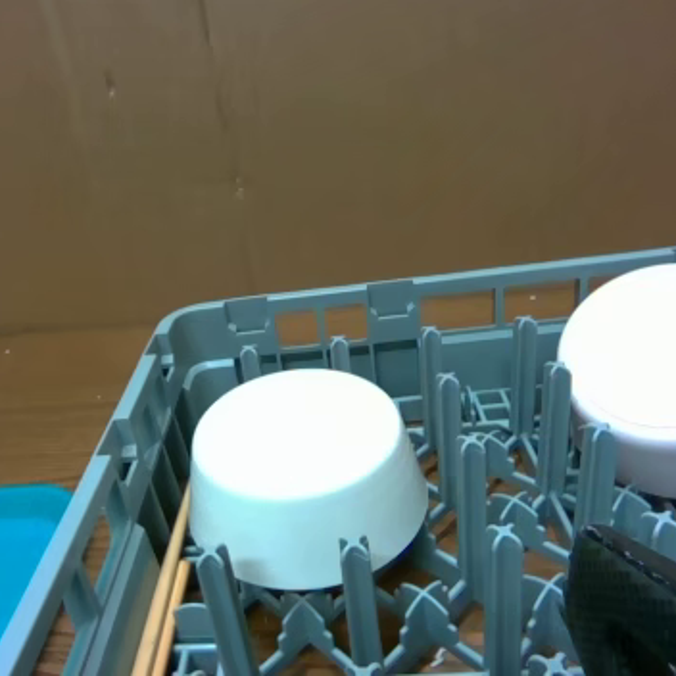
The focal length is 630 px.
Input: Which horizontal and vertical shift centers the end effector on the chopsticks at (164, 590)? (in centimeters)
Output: 5.1 cm left, 16.6 cm down
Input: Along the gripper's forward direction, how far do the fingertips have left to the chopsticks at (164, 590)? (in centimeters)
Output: approx. 14.5 cm
